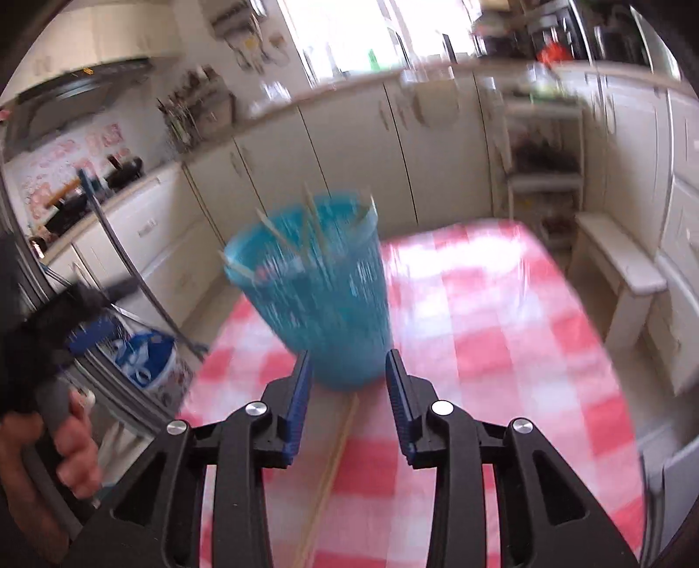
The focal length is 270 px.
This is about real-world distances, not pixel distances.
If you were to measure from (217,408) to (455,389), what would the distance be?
0.27 m

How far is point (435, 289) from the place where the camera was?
338mm

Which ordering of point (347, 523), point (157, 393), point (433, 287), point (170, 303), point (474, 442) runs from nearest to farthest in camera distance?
point (474, 442) < point (347, 523) < point (433, 287) < point (157, 393) < point (170, 303)

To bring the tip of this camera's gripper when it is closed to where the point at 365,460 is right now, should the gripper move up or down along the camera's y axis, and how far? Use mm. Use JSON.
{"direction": "down", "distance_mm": 108}

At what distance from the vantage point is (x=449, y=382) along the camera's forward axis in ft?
0.77

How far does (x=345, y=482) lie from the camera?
18.7cm

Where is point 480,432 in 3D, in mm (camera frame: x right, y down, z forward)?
(41, 44, 69)

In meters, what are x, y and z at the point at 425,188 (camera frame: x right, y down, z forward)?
(0.339, -0.470, 1.107)

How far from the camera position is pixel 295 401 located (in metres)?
0.09

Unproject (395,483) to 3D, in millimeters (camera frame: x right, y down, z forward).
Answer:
(36, 154, 175)

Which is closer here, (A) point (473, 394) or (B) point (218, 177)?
(A) point (473, 394)

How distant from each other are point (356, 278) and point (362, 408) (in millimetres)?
134

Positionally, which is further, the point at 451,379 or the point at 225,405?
the point at 225,405

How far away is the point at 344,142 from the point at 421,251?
0.87 m

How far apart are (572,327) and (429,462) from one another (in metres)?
0.27

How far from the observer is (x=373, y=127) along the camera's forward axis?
96.5 centimetres

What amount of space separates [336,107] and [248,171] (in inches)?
21.61

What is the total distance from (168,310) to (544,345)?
1.40 m

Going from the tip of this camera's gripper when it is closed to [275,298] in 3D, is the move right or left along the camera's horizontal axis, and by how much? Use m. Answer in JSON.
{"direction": "left", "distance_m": 0.052}

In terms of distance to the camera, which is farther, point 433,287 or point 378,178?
point 378,178

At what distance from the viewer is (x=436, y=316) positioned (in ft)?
1.00

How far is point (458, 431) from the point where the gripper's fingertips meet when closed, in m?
0.07

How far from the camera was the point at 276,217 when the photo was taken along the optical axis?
263 mm

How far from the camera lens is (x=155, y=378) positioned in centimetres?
62.3

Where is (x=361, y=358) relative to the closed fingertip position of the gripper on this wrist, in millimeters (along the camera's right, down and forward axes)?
(9, 22, 109)

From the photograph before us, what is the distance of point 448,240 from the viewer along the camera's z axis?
1.328 feet

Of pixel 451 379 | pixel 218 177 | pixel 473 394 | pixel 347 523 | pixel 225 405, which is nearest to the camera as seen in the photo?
pixel 347 523
